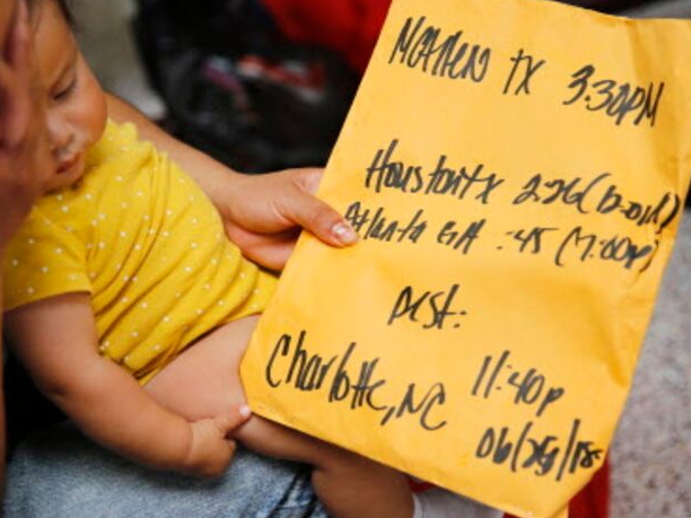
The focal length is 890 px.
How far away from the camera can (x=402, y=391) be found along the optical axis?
2.10ft

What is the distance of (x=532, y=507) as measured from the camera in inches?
24.0

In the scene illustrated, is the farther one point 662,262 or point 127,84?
point 127,84

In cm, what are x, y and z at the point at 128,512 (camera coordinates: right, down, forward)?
(-16, 19, 67)

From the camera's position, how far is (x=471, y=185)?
0.67 metres

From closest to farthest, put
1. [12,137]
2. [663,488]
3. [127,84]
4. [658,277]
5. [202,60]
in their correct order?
[12,137]
[658,277]
[663,488]
[202,60]
[127,84]

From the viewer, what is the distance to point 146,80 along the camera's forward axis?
165 cm

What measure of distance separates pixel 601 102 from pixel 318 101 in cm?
69

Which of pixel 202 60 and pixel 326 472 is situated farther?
pixel 202 60

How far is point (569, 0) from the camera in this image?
1.51m

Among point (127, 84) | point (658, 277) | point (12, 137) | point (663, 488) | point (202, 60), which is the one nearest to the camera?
point (12, 137)

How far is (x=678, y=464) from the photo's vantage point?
1.07m

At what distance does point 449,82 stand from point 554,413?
260 mm

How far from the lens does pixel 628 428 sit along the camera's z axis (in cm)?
111

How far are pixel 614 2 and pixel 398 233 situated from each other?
1.01 m

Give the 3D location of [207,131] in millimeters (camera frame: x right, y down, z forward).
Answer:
(-211, -194, 1357)

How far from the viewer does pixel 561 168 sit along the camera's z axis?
2.15 ft

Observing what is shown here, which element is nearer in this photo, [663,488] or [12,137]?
[12,137]

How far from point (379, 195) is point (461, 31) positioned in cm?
14

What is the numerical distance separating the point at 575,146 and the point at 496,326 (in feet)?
0.47

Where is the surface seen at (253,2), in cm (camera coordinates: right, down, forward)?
(-14, -40, 139)

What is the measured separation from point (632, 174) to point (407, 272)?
17 cm

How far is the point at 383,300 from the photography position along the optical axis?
671 millimetres
